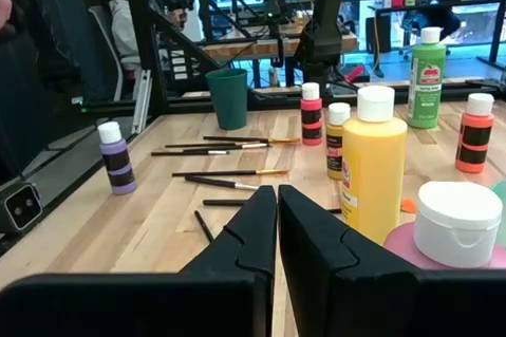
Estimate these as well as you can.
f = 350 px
Operator: Supposing the image were spun a quarter turn twice, would the orange paint bottle at pixel column 478, row 120 lie to the right or left of the tall yellow bottle at pixel column 374, row 131?
Options: right | left
Robot: left
Operator: From the viewpoint of someone looking back toward the camera, is the purple bottle at pixel column 114, row 145 on their right or left?
Options: right | left
Robot: right
Operator: Sweeping the orange paint bottle at pixel column 478, row 120 farther from the purple bottle at pixel column 114, row 145: fingers go on which side of the orange paint bottle at pixel column 478, row 120, left or right, in the camera view?
Options: left | right
Robot: left
Operator: Suppose a half-photo thumbnail must exclude the tall yellow bottle at pixel column 374, row 131. Which half, right or left, should it show?
Options: right | left
Robot: left
Operator: Which of the tall yellow bottle at pixel column 374, row 131 or the orange paint bottle at pixel column 478, row 120 would a ball rolled straight from the camera at constant speed hit first, if aimed at each in turn?
Options: the orange paint bottle | the tall yellow bottle
Robot: the tall yellow bottle
Operator: If a radar at the camera scanned the scene, which of the tall yellow bottle at pixel column 374, row 131 or the orange paint bottle at pixel column 478, row 120 would give the longer echo delay?
Options: the tall yellow bottle | the orange paint bottle
Robot: the orange paint bottle
